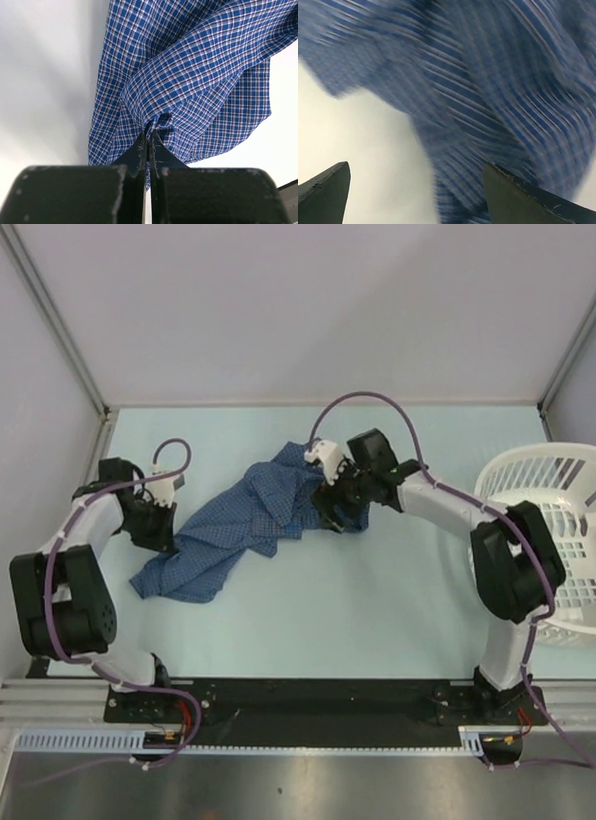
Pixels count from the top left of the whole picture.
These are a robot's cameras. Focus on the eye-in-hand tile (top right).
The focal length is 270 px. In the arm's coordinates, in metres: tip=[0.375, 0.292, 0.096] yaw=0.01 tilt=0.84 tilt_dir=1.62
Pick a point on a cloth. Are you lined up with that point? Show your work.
Cloth: at (504, 74)
Where the gripper would land if lowered straight down: (419, 150)
Gap right in the image ≈ 0.062 m
Gap up in the image ≈ 0.057 m
Image right, in the arm's axes = (cos(yaw), sin(yaw)) = (cos(0.01), sin(0.01)) = (1.000, 0.010)
Image up, in the arm's axes = (-sin(yaw), cos(yaw)) = (-0.010, 1.000)
Move = gap right × image right + gap up × image up = 0.062 × (1.000, 0.010) + 0.057 × (-0.010, 1.000) = (0.061, 0.058) m
New position = tip + move = (0.375, 0.292) + (0.061, 0.058) = (0.436, 0.350) m
Length of the move = √(0.061² + 0.058²) = 0.084 m
Lined up (within 0.02 m)? 0.084 ≥ 0.02, so no
